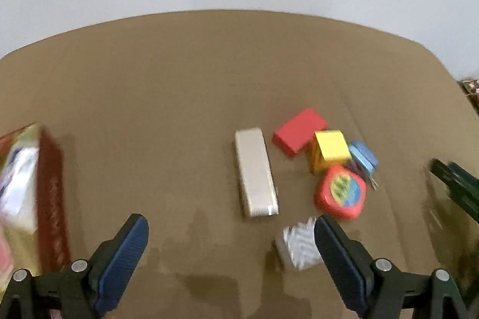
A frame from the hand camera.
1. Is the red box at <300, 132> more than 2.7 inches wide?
No.
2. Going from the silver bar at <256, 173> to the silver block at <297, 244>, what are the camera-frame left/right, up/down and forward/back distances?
Right 0.9 inches; down 1.7 inches; back 1.9 inches.
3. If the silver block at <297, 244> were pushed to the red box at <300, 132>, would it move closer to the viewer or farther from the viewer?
Farther.
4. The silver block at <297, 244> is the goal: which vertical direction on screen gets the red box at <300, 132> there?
Down.
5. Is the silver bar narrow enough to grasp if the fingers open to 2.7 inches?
Yes.
